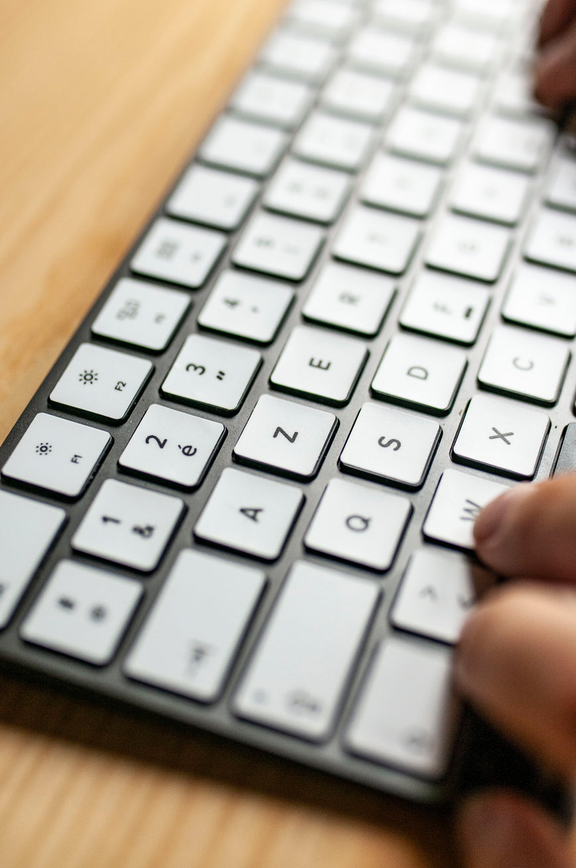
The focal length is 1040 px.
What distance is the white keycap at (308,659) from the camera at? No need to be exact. The camera is 16 centimetres from the white keycap at (308,659).
